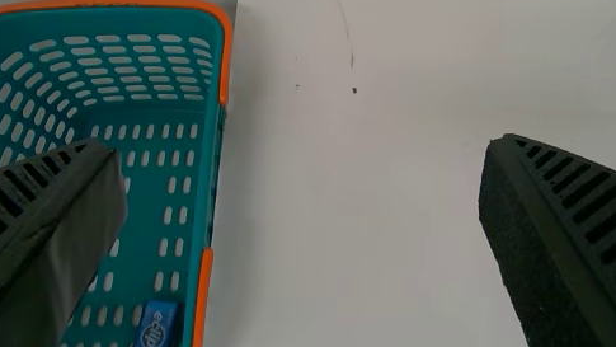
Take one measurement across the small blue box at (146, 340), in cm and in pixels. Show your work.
Physical size ≈ 3.8 cm
Endpoints: (134, 337), (169, 346)
Apparent size = √((169 − 134)² + (346 − 337)²) = 36 px
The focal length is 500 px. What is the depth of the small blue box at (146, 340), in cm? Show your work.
Distance from the camera = focal length × physical size ÷ apparent size = 500 × 3.8 ÷ 36 = 52.8 cm
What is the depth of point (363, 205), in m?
0.448
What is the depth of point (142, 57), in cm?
56.3
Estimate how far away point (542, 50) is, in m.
0.524
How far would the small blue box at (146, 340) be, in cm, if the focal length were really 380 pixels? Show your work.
Distance from the camera = focal length × physical size ÷ apparent size = 380 × 3.8 ÷ 36 = 40.1 cm
